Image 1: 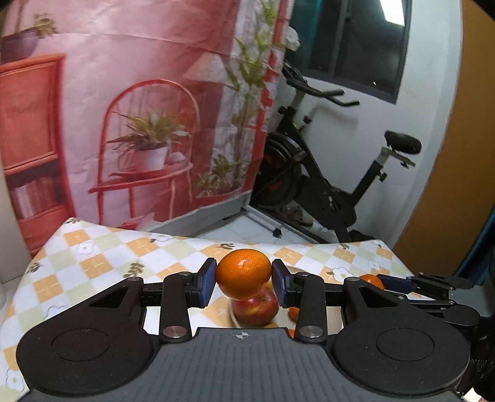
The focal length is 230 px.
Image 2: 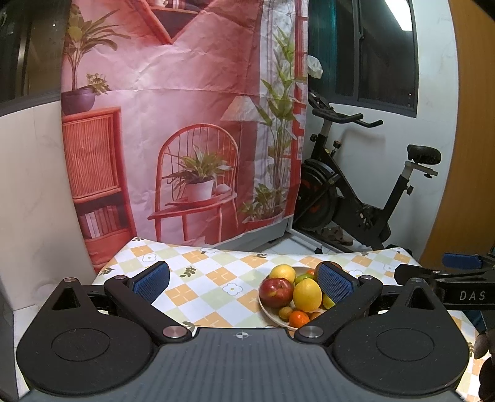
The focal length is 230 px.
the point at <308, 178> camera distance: 147 centimetres.
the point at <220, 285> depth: 50 centimetres.
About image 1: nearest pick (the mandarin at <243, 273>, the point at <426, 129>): The mandarin at <243, 273>.
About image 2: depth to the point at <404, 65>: 103 centimetres.
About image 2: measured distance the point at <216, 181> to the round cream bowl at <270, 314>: 72 centimetres.
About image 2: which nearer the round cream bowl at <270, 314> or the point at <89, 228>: The round cream bowl at <270, 314>.
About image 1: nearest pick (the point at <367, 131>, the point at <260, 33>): The point at <260, 33>.
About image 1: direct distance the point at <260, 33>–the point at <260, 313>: 111 centimetres.
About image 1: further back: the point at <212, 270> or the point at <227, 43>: The point at <227, 43>.
